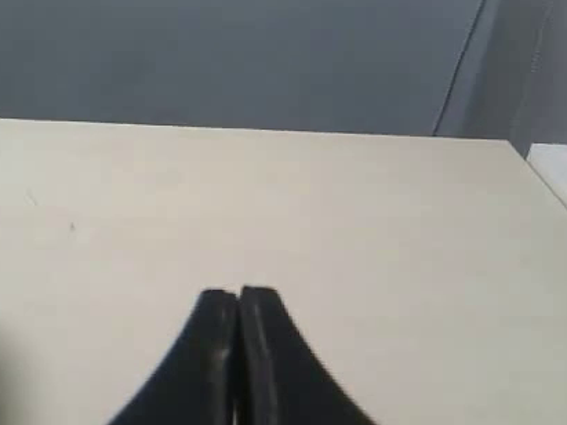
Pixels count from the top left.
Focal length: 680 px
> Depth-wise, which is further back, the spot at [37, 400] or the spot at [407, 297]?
My answer is the spot at [407, 297].
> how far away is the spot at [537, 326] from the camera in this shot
About 51.1 centimeters.
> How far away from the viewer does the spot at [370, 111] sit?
The camera is 105.1 centimeters from the spot at [370, 111].
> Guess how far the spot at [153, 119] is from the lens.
100.0 centimeters, roughly.
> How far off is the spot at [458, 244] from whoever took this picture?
Close to 58.2 centimeters.
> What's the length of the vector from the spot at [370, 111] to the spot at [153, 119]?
About 33.3 centimeters, straight-line.
